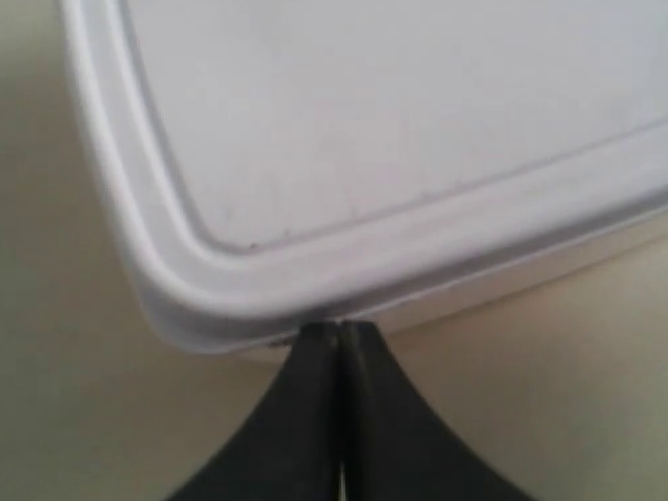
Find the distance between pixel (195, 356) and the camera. approx. 183 millimeters
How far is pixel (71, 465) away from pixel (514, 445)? approx. 114 millimeters
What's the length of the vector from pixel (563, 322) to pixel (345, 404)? approx. 107 millimeters
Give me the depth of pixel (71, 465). approx. 174 millimeters
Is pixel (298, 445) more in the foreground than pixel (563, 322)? yep
